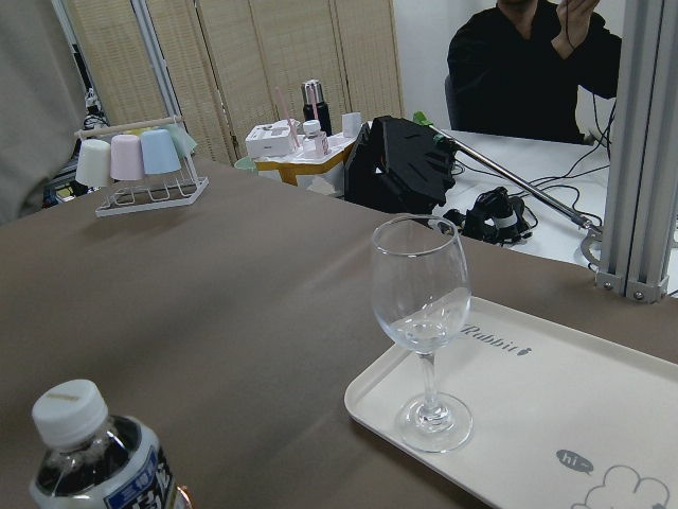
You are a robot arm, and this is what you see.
### Depth of the point at (x=557, y=303) from the viewer?
(a) 56 cm
(b) 27 cm
(c) 119 cm
(d) 13 cm
a

### Along the optical axis, what's the offset from the point at (x=530, y=346) to the point at (x=417, y=130)?
(a) 30 cm
(b) 54 cm
b

### Is it the point at (x=68, y=449) or the point at (x=291, y=330) that's farther from the camera?
(a) the point at (x=291, y=330)
(b) the point at (x=68, y=449)
a

### What's the camera depth reading for the point at (x=519, y=487)?
(a) 38 cm
(b) 23 cm
a

### Say how far the point at (x=519, y=487) is from the point at (x=291, y=330).
(a) 32 cm
(b) 59 cm
a

### does the point at (x=129, y=112) sit further than 80 cm away from the lens
(a) No
(b) Yes
b

